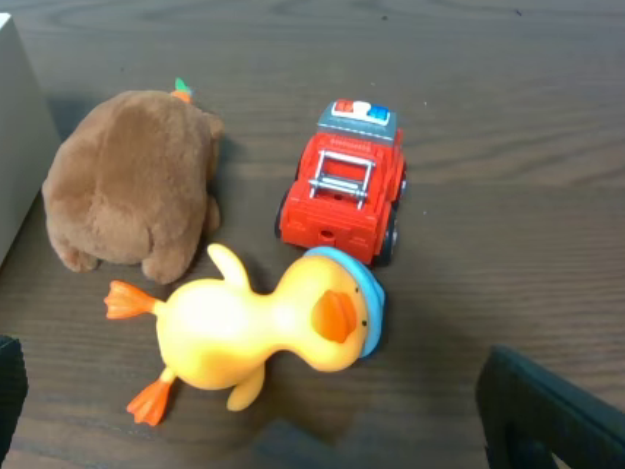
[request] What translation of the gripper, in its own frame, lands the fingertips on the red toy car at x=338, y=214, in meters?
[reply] The fingertips will meet the red toy car at x=338, y=214 after a gripper-frame move of 0.045 meters right, 0.028 meters down and 0.138 meters forward.
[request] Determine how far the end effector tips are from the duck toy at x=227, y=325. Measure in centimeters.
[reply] The fingertips are 10.9 centimeters from the duck toy at x=227, y=325.
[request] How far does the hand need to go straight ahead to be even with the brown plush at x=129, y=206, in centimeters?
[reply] Estimated 13.8 centimeters.
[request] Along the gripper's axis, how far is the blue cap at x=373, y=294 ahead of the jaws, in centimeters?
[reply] I'd say 10.4 centimeters.
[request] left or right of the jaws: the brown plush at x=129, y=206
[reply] Going by the photo, left.
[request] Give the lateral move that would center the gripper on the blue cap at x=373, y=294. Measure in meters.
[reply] Roughly 0.057 meters right.
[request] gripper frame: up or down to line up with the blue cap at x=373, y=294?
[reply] In the tool frame, pointing straight at the blue cap at x=373, y=294 requires the gripper to move down.
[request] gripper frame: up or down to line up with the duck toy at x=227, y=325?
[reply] In the gripper's frame, pointing straight at the duck toy at x=227, y=325 requires the gripper to move down.
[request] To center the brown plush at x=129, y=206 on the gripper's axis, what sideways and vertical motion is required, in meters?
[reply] The sideways and vertical offset from the gripper's axis to the brown plush at x=129, y=206 is 0.057 meters left and 0.024 meters down.
